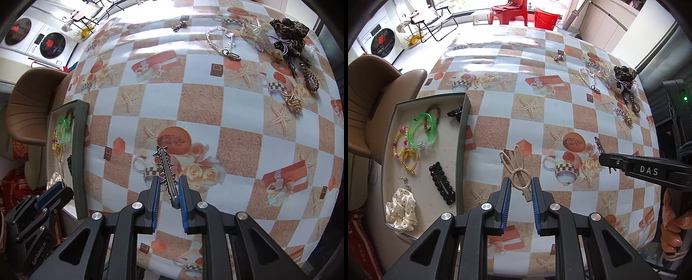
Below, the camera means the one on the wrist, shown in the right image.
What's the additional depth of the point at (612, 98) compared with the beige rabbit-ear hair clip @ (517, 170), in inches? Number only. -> 7
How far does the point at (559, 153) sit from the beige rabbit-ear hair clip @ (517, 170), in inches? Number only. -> 6
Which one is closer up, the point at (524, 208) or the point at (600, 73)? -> point at (524, 208)
